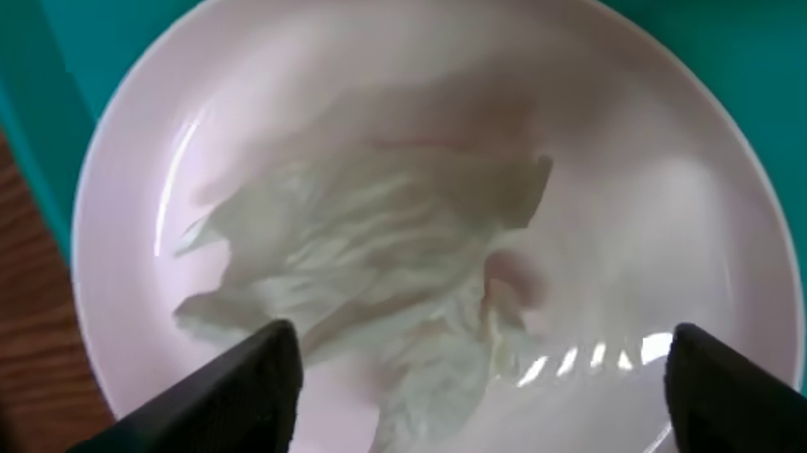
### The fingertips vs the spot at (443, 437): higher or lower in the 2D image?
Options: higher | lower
higher

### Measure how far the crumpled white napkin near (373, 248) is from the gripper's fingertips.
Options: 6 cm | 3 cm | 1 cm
6 cm

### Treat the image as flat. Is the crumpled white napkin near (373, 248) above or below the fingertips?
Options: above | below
above

